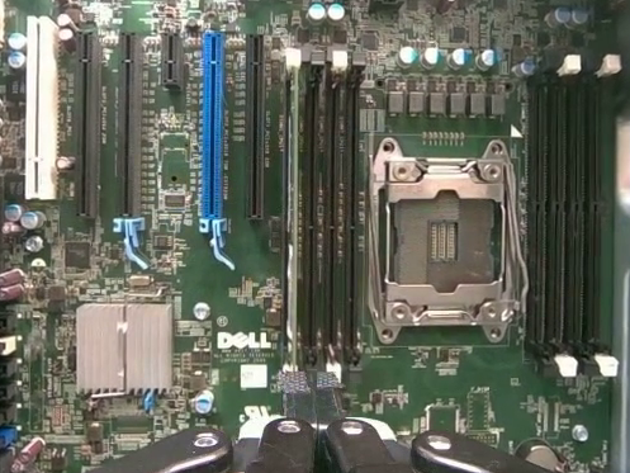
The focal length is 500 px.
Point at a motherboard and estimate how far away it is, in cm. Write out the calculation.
Location: (270, 166)
Edges: (6, 219), (609, 201)
Size in pixels = sqrt((609 - 6)^2 + (219 - 201)^2) = 603 px
True size ≈ 30.6 cm
Distance = focal length * true size / size in pixels = 500 * 30.6 / 603 = 25.4 cm
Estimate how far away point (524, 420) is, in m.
0.258
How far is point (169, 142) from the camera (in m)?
0.251
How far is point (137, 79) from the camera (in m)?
0.245
